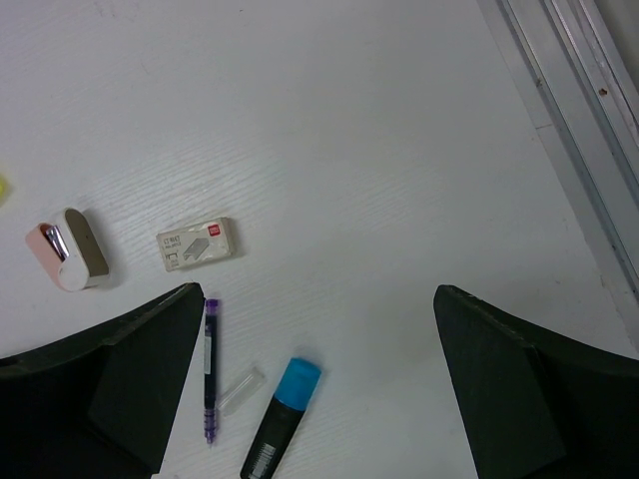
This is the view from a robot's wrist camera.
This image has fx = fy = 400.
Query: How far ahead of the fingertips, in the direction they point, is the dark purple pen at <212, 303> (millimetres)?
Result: 81
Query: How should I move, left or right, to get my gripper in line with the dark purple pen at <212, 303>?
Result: left
